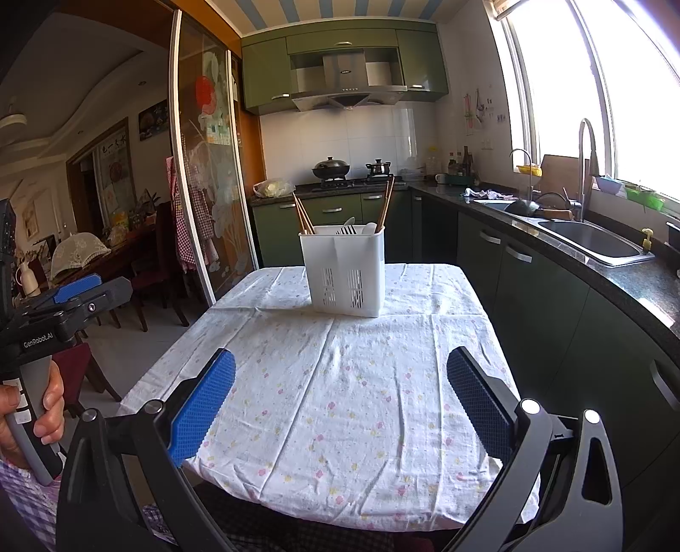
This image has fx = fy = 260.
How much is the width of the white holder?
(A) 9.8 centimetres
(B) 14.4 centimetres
(B) 14.4 centimetres
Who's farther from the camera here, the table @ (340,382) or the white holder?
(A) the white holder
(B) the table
(A) the white holder
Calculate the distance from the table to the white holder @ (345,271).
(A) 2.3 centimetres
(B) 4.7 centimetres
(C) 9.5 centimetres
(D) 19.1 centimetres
(D) 19.1 centimetres
